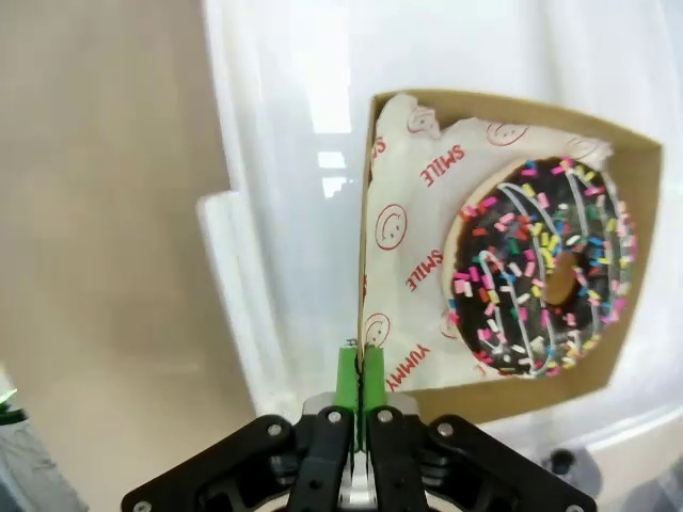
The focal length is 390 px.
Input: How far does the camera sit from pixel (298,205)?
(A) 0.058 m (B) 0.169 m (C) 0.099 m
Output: B
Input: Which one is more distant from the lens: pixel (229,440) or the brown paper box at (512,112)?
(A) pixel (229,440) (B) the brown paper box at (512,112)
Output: B
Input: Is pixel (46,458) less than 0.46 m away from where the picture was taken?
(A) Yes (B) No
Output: A
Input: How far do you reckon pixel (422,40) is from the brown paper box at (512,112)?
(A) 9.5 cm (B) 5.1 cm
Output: B
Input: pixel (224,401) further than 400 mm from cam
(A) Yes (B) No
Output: B
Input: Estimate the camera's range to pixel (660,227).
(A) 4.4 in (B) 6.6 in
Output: B
